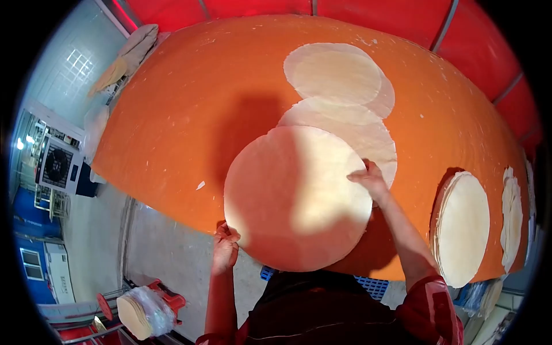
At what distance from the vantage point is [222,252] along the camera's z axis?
1.151ft

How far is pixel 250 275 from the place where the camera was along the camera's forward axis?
125.4 cm

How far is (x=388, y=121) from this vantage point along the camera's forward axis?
0.470 meters

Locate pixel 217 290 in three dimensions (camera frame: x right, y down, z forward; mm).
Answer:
(-132, 226, 316)

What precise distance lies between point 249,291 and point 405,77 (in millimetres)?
1745

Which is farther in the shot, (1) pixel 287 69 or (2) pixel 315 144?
(1) pixel 287 69

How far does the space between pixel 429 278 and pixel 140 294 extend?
1.945 m

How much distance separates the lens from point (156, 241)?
58.05 inches

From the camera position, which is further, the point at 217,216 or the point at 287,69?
the point at 287,69

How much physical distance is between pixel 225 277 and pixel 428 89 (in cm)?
105.3

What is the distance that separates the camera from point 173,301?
1.254 meters

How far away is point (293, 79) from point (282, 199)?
0.417m

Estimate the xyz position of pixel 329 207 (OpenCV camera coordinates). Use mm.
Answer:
(125, 53, 422)

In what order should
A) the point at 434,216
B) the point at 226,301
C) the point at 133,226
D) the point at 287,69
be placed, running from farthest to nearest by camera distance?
1. the point at 133,226
2. the point at 287,69
3. the point at 434,216
4. the point at 226,301

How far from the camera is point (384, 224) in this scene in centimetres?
40.4

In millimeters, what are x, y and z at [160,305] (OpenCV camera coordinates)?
(-1096, 1105, 1065)

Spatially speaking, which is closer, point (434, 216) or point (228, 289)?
point (228, 289)

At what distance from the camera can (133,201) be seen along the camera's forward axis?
5.334ft

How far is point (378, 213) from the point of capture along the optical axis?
16.39 inches

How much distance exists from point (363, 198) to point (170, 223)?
5.491 ft

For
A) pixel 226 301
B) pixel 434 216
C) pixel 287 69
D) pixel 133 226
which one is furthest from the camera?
pixel 133 226

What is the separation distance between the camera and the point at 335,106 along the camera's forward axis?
1.643 ft

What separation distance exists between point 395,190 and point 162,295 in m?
2.006
